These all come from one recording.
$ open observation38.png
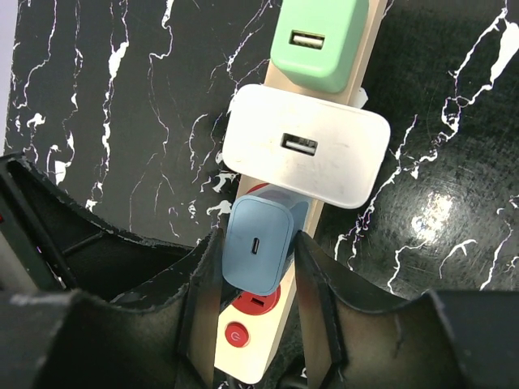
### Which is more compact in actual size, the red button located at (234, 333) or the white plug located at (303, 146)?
The red button.

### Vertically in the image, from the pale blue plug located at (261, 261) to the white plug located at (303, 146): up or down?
Up.

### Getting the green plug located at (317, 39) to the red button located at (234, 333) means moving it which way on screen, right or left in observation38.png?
Left.

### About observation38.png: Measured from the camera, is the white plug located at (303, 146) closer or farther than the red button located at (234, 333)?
Closer.

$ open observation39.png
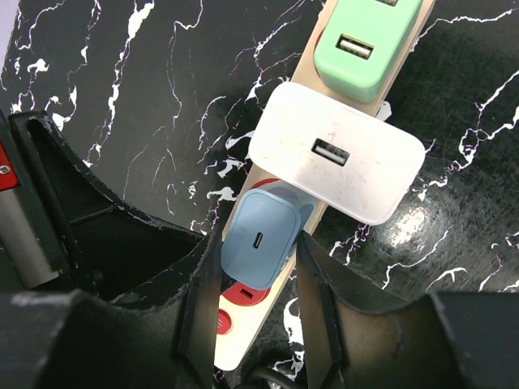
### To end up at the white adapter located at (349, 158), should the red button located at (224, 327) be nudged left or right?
Right.

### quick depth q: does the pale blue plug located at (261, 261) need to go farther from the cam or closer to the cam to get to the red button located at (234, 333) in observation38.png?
Farther.

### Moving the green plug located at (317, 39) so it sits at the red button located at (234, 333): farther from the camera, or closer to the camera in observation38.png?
Farther.

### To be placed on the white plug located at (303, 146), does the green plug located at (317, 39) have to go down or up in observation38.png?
Down.

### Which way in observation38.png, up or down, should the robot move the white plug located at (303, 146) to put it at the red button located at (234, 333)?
Down.

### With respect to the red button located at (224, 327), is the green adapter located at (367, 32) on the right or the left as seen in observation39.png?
Right.

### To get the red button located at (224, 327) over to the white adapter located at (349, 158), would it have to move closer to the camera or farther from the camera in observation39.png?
Closer.

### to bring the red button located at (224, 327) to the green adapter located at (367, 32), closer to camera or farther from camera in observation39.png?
Closer.

